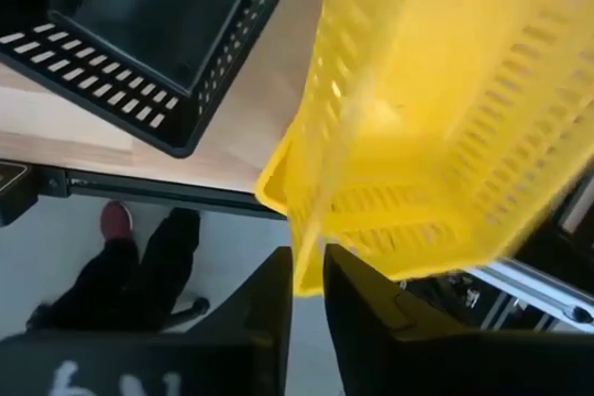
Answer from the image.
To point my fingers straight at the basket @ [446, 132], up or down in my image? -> Up
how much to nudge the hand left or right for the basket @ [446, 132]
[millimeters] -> Right by 95 mm
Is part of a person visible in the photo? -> Yes, in the lower left.
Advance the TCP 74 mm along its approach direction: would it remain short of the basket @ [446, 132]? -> Yes
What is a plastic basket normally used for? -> It is normally used for holding, storing or carrying items.
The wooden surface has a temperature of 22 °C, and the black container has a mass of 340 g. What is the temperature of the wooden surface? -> The wooden surface has a temperature of 22 °C.
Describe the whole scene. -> A dark gripper is at a yellow plastic basket with slotted sides, near the edge of a light wooden surface. A black slotted container sits at the upper left. Below the edge, a pale floor and part of a person in dark clothing can be seen.
